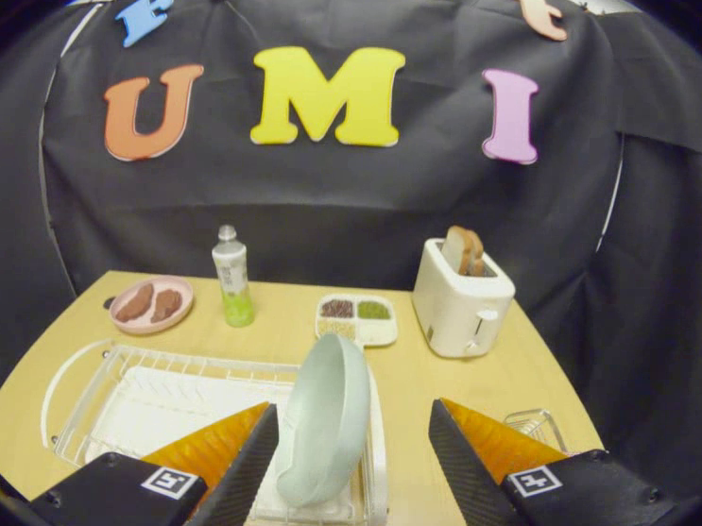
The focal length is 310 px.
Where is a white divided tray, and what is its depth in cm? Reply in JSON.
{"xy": [356, 317], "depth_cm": 59.5}
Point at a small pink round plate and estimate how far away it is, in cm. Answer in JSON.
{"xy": [151, 304], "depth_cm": 55.6}
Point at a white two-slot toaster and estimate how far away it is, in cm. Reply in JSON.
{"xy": [460, 297], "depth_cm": 45.3}
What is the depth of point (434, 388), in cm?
45.1
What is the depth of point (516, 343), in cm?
55.5
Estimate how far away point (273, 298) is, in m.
0.657
